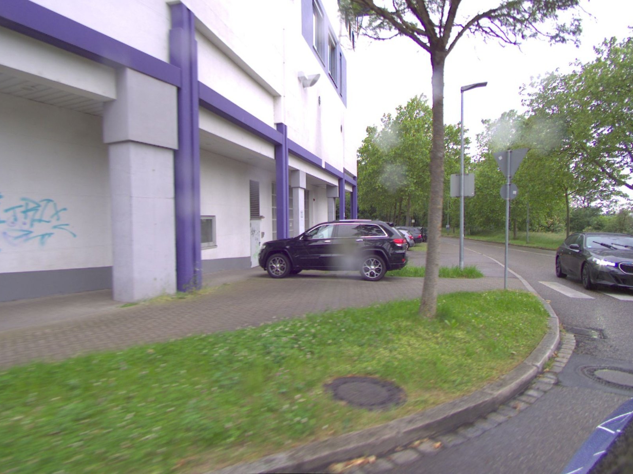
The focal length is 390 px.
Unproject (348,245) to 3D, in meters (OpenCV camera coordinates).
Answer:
(0.94, 0.25, 11.61)

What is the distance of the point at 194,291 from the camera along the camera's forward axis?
346 inches

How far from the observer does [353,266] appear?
11.7 m

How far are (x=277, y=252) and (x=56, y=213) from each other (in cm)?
603

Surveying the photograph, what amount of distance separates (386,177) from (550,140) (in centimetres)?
1326

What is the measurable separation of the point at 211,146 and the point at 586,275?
1185 centimetres

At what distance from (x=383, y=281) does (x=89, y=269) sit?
289 inches

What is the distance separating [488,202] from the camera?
5376 cm

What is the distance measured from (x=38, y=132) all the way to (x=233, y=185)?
844cm

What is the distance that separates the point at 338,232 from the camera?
12012 mm

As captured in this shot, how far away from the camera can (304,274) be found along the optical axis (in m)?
12.9

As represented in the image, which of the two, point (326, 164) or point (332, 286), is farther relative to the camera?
point (326, 164)

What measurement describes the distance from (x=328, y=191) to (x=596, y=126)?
18964 millimetres

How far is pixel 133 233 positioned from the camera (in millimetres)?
7380

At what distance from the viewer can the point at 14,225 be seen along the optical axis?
7324 mm

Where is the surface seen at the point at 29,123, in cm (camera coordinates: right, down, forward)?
(-575, -218, 753)

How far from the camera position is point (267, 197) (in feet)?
64.2

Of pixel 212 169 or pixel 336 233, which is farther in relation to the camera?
pixel 212 169

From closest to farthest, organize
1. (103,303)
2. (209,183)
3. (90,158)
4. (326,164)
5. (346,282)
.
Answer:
(103,303)
(90,158)
(346,282)
(209,183)
(326,164)

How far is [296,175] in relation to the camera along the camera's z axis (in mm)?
18705

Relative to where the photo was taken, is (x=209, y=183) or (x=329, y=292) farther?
(x=209, y=183)

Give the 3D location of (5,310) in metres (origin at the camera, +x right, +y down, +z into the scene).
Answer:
(-5.14, 1.18, 6.24)

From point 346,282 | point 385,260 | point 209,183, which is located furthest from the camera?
point 209,183
